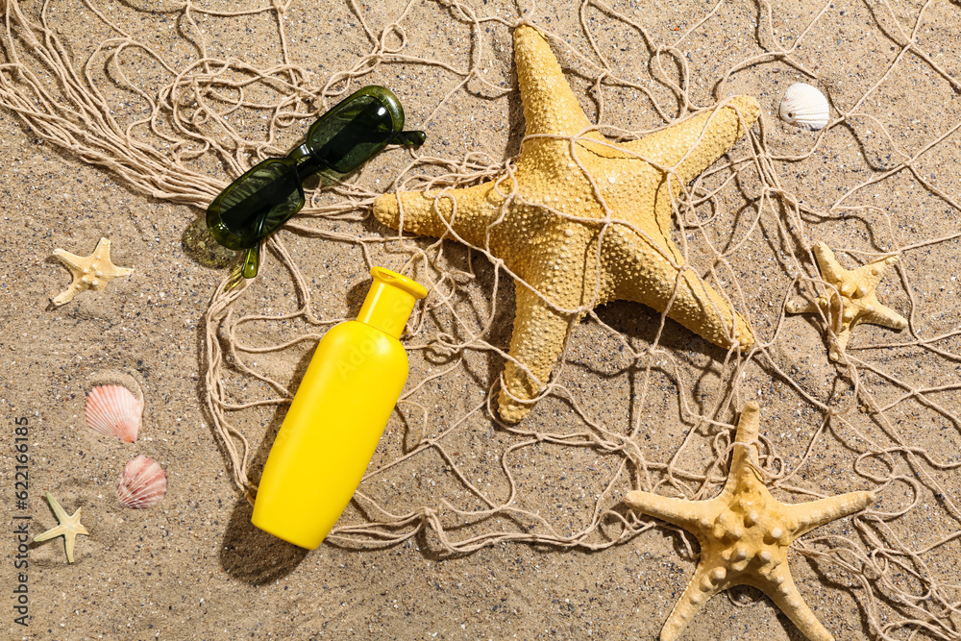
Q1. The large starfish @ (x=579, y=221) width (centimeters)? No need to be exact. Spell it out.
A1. Twenty-three centimetres

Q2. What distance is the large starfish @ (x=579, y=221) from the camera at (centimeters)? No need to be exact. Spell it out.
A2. Forty-three centimetres

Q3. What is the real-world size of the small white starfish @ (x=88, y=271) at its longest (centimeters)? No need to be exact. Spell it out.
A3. Five centimetres

